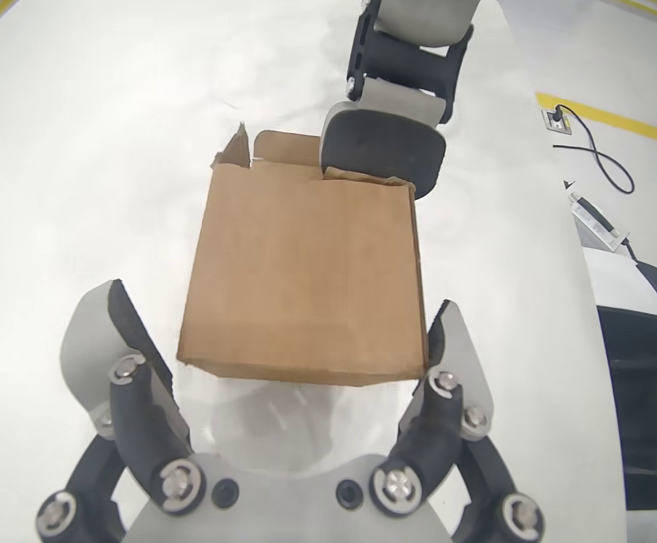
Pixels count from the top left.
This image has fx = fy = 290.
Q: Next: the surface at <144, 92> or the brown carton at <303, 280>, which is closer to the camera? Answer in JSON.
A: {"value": "brown carton at <303, 280>"}
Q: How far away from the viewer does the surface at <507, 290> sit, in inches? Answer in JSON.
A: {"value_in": 9}
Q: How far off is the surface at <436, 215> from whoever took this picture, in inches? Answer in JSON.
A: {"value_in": 9}
